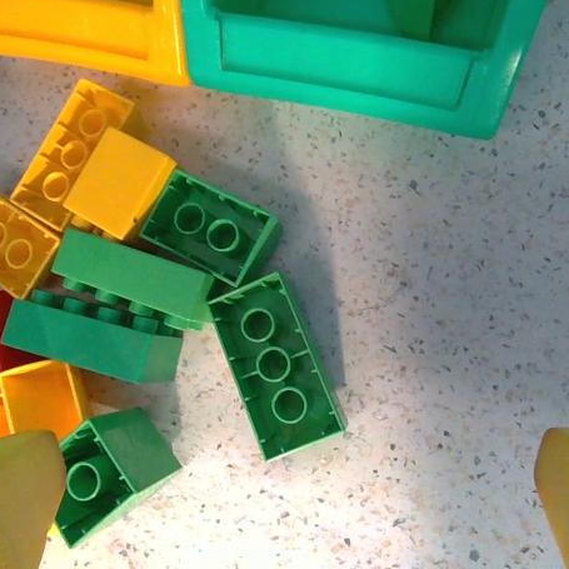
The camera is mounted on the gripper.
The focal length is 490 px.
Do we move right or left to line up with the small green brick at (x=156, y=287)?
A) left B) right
A
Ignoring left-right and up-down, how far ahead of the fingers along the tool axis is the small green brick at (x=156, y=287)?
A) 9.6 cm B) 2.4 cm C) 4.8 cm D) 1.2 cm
A
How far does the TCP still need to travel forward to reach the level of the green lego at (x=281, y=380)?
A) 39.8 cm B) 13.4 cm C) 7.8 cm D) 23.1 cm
C
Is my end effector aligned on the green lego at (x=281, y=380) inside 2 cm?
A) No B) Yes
A
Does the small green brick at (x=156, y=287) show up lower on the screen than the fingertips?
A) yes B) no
B
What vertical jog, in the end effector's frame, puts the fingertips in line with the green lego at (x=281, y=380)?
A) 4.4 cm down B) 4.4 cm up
A
